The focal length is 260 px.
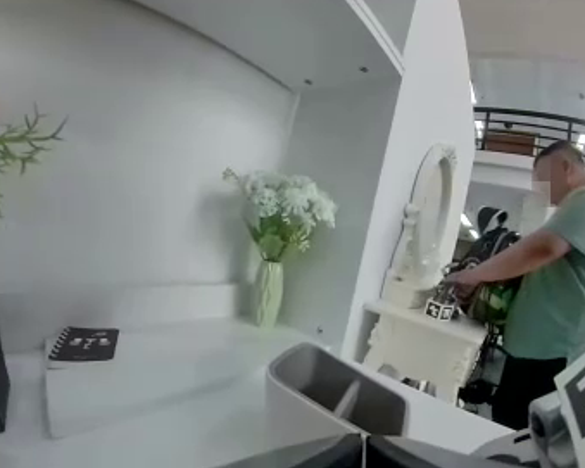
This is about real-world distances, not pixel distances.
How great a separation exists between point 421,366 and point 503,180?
3624mm

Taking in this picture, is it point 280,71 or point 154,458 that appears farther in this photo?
point 280,71

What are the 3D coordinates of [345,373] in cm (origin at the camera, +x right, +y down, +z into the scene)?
(5.0, 14.2, 23.6)

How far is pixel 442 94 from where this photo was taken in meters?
1.213

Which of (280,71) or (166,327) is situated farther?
(280,71)

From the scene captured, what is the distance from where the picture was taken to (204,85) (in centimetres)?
46.3

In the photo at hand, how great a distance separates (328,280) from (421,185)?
885mm

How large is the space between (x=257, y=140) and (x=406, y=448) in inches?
22.34

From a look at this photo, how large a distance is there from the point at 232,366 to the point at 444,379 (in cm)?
80.2

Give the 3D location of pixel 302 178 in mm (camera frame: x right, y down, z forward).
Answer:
(16, -95, 465)

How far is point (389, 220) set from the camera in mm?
1007

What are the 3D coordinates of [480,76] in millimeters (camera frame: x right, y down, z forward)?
(3141, -3140, 3894)

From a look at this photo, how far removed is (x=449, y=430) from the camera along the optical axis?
236 mm

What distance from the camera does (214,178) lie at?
1.664 feet

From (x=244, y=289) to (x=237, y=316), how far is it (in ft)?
0.193

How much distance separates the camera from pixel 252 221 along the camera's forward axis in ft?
1.481

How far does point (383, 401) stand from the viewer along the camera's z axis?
0.212 m

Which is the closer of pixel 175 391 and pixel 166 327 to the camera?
pixel 175 391

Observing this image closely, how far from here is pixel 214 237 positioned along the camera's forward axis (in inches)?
20.45

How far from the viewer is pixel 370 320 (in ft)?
3.212

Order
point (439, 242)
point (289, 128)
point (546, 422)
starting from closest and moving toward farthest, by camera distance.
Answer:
point (546, 422)
point (289, 128)
point (439, 242)

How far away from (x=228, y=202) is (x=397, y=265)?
0.816 metres

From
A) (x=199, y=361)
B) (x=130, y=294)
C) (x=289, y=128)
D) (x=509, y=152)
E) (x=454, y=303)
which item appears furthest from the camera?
(x=509, y=152)
